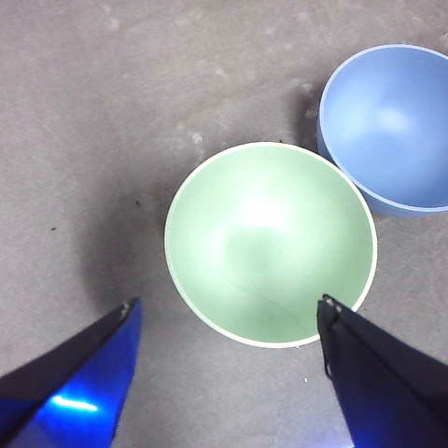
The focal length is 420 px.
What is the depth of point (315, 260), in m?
0.34
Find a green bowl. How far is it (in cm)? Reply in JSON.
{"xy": [271, 241], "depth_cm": 36.8}
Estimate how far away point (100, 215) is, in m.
0.38
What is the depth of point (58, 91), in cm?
42.0
